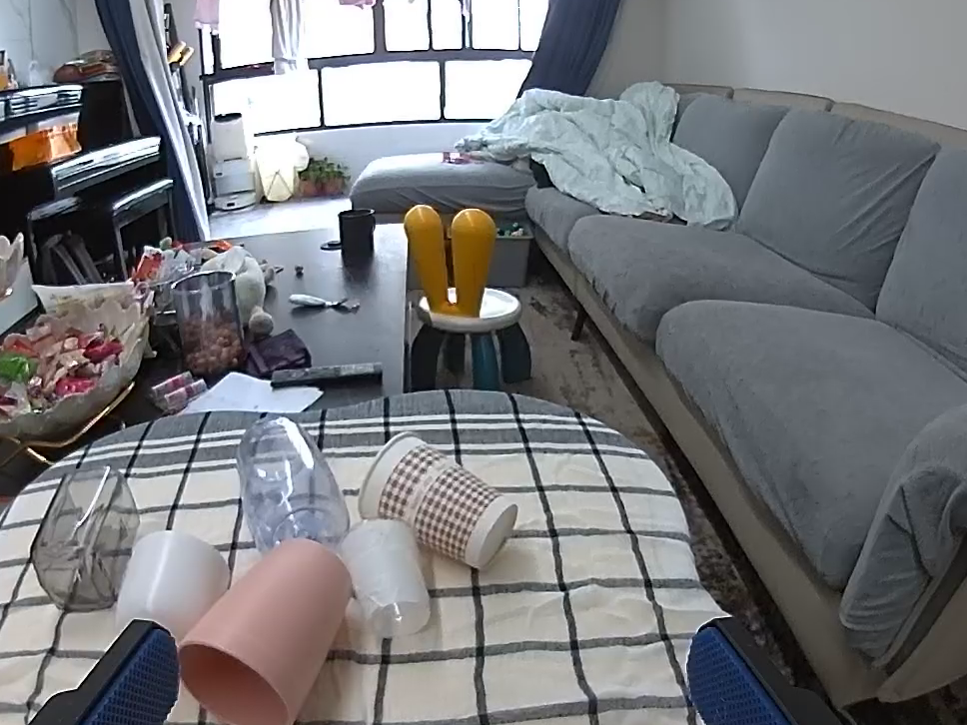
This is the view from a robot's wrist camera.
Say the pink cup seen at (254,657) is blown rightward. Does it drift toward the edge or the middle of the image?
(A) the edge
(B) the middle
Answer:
B
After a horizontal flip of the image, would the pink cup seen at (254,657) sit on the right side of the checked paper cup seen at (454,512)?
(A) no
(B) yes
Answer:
B
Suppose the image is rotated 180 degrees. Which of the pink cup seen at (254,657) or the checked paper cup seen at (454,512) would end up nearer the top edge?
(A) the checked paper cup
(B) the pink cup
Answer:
B
